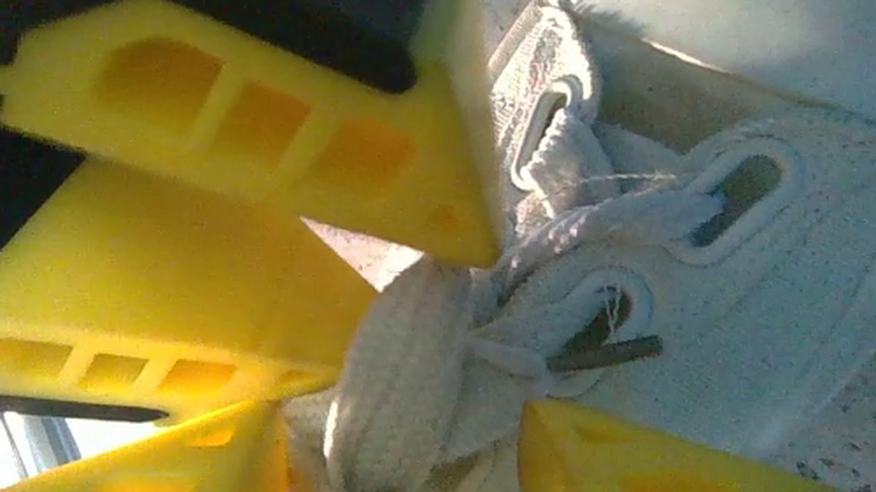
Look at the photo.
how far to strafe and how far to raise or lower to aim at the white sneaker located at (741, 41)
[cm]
5.7 cm to the right, 4.3 cm up.
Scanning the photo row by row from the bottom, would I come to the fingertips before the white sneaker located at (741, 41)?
Yes.
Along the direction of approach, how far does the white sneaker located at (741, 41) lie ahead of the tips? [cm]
Roughly 4.4 cm.
